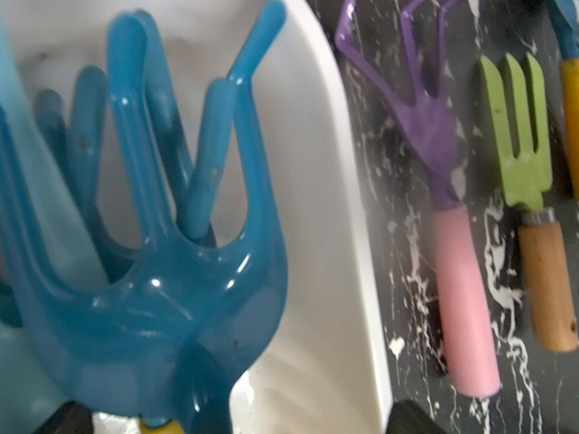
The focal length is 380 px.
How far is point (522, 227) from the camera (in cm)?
24.7
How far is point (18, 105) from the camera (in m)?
0.083
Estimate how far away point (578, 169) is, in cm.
27.0
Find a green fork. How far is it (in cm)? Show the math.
Location: (527, 164)
Edges: (509, 54), (561, 352)
Size in pixels = sqrt((561 - 509)**2 + (352 - 54)**2) = 303 px
True size ~ 18.1 cm
Depth = focal length * true size / size in pixels = 380 * 18.1 / 303 = 22.7 cm
